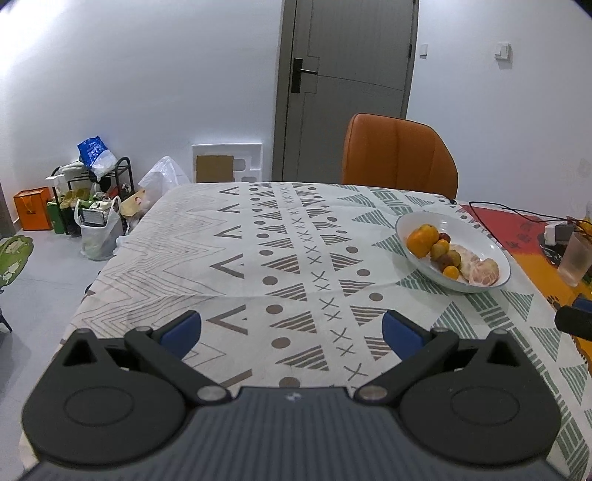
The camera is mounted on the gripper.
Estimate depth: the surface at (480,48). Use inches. 32.0 in
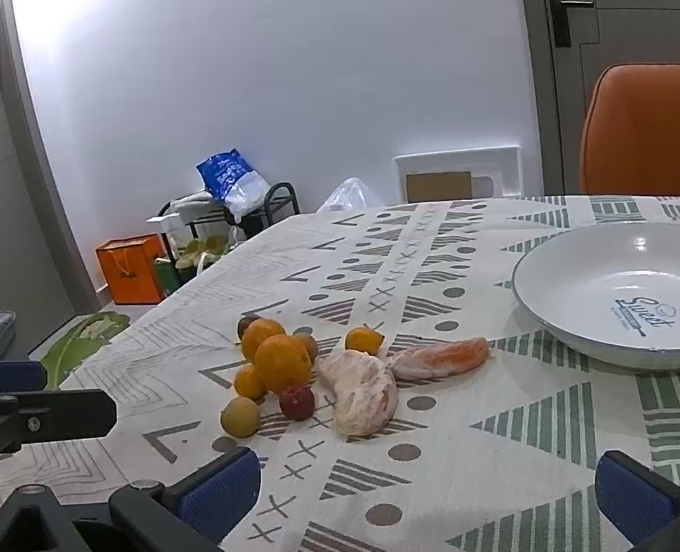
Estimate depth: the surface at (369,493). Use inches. 10.4 in
